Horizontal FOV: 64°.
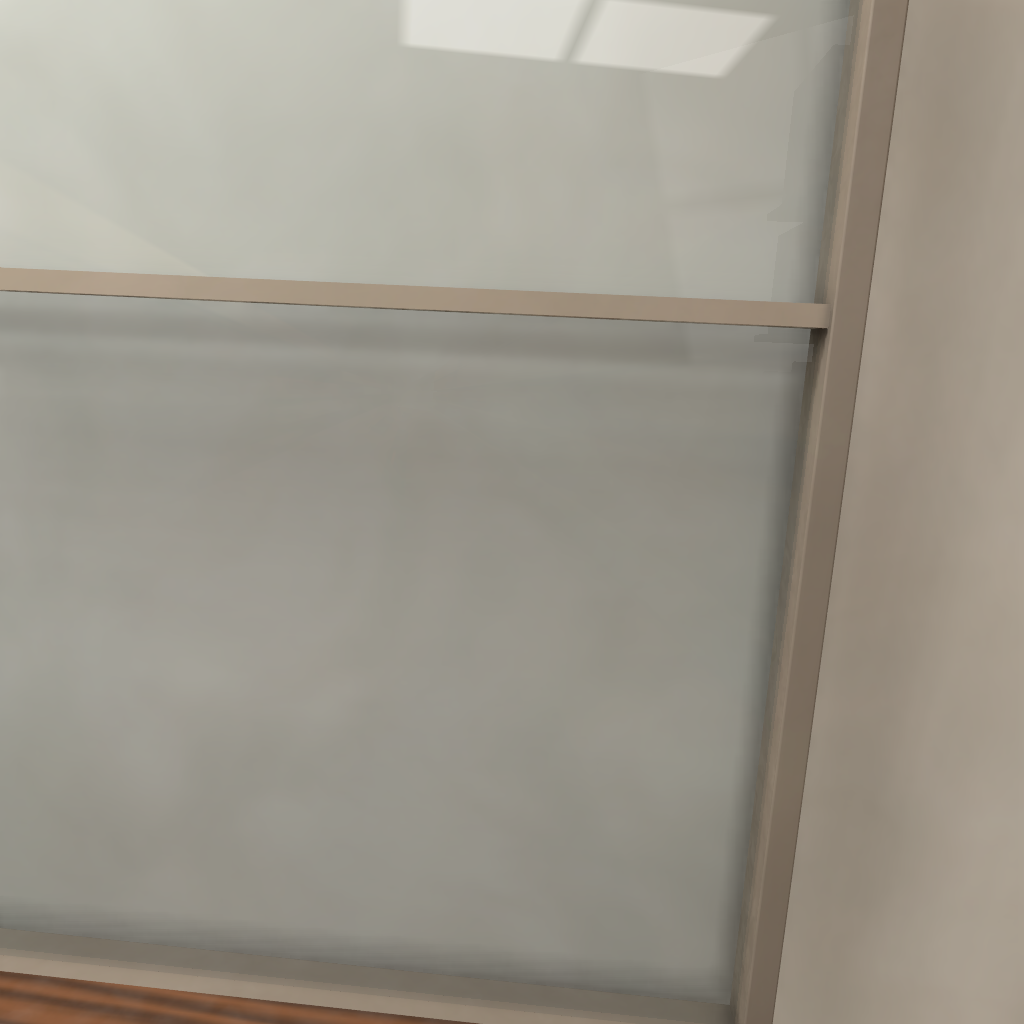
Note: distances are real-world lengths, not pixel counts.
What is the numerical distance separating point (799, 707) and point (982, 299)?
51.0 centimetres

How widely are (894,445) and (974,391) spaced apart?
4.18 inches

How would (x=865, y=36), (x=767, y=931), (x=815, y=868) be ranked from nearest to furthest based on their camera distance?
(x=865, y=36) < (x=767, y=931) < (x=815, y=868)

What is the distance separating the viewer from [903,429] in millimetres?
973

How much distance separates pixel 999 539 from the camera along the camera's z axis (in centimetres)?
98.9

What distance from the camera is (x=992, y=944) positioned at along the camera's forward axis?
43.20 inches

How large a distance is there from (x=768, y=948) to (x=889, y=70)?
3.206 feet

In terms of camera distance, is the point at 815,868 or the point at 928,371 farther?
the point at 815,868

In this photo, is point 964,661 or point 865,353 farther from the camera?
point 964,661

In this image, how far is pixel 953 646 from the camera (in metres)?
1.020

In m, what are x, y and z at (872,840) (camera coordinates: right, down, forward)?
(0.476, 0.434, 1.082)

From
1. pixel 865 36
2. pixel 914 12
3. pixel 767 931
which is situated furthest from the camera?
pixel 767 931

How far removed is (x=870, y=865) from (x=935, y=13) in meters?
1.028

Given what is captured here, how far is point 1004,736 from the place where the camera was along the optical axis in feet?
3.406

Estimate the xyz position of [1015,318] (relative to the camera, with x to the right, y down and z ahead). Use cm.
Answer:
(57.6, -22.1, 93.8)

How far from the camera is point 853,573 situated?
1012mm

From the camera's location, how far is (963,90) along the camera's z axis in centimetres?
89.5

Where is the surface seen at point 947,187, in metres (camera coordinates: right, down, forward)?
(0.487, -0.363, 0.916)

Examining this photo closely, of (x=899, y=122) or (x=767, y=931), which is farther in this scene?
(x=767, y=931)

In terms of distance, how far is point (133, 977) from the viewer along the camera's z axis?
1.099 metres

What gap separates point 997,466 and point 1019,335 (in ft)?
0.499

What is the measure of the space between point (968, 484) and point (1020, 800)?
424mm

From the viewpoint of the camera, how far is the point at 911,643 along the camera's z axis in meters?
1.024
